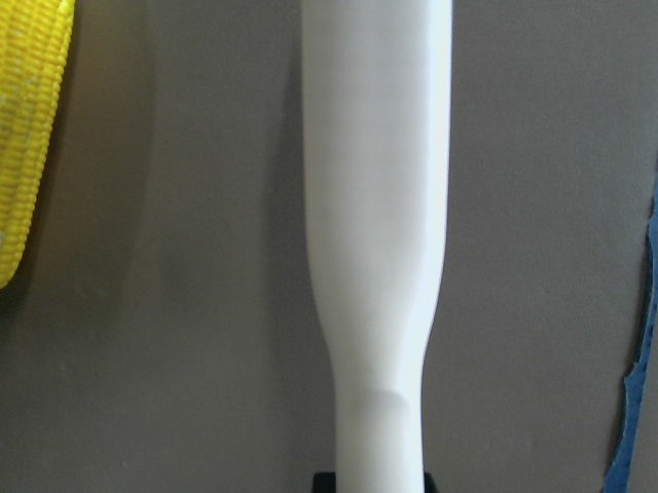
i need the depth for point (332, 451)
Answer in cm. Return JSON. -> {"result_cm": 23.0}
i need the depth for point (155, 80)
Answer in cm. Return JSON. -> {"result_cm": 23.5}
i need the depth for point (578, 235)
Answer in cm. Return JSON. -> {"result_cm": 21.6}
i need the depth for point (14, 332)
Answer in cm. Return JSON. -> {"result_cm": 24.5}
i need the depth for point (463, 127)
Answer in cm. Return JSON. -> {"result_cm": 22.0}
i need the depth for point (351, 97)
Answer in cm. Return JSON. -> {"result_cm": 13.2}
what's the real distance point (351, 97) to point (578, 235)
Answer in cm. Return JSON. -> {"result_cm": 14.1}
